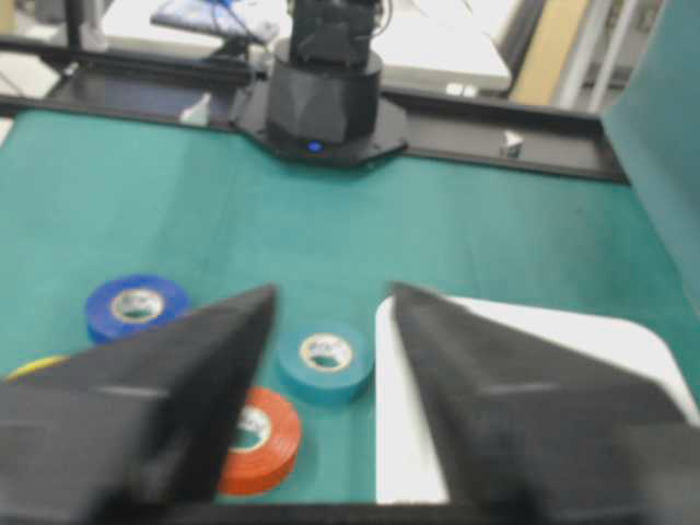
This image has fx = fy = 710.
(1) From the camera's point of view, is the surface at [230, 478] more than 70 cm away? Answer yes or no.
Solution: No.
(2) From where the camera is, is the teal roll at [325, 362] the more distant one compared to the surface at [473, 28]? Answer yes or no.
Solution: No.
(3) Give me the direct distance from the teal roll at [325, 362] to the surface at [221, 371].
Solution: Best guess: 37.5 cm.
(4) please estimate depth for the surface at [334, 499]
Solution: Approximately 42.6 cm.
